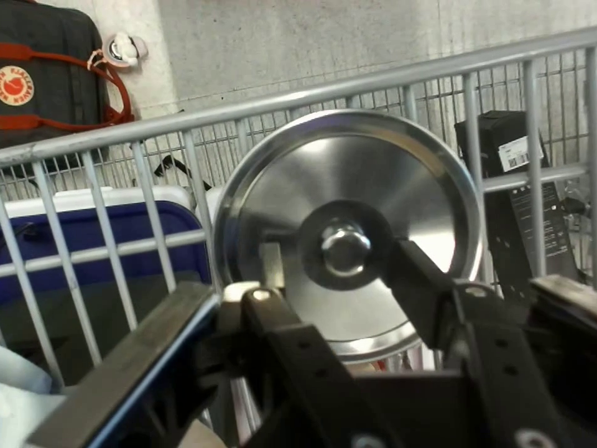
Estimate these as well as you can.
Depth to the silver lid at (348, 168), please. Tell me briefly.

The distance between the lens and the silver lid at (348, 168) is 7in.

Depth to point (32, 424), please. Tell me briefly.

The distance between the lens and point (32, 424) is 6in.

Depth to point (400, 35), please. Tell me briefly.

The distance between the lens and point (400, 35) is 33in.

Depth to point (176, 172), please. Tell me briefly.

The distance between the lens and point (176, 172) is 35in.

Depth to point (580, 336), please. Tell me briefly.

The distance between the lens and point (580, 336) is 5in.

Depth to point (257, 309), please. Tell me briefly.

The distance between the lens and point (257, 309) is 5in.

